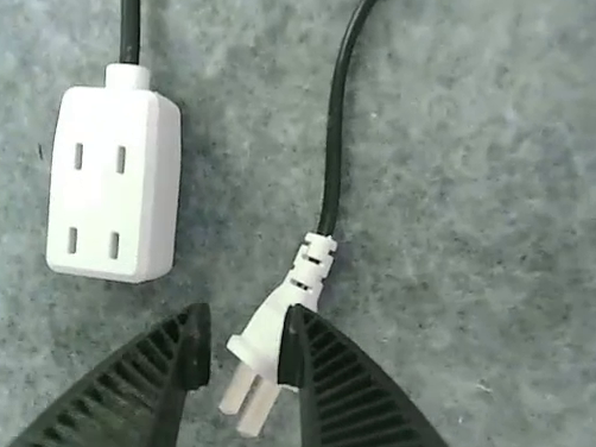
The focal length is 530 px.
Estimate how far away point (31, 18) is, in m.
0.16
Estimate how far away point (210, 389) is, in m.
0.15
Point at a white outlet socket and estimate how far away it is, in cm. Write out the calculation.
Pixel: (115, 184)
Endpoints: (59, 112), (181, 120)
Apparent size = sqrt((181 - 59)^2 + (120 - 112)^2) = 122 px
Actual size: about 3.1 cm
Depth = focal length * actual size / apparent size = 530 * 3.1 / 122 = 13.5 cm
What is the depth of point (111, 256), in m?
0.14
